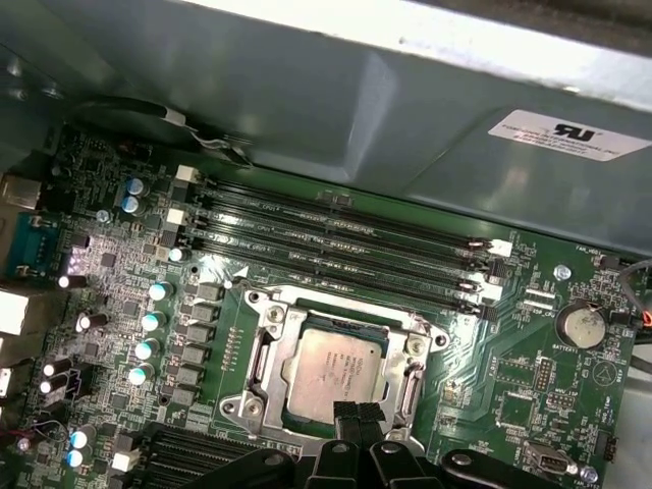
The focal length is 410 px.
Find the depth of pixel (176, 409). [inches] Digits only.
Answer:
7.8
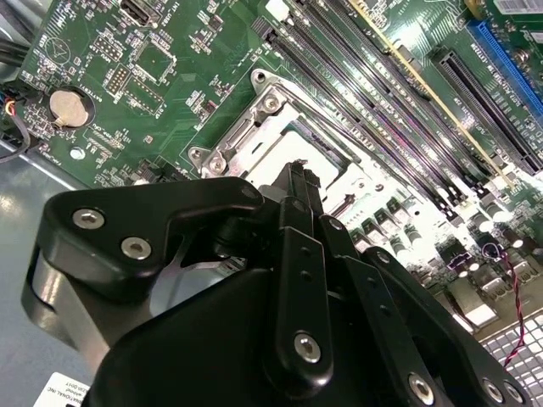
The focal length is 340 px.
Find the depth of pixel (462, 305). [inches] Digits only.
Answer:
8.6
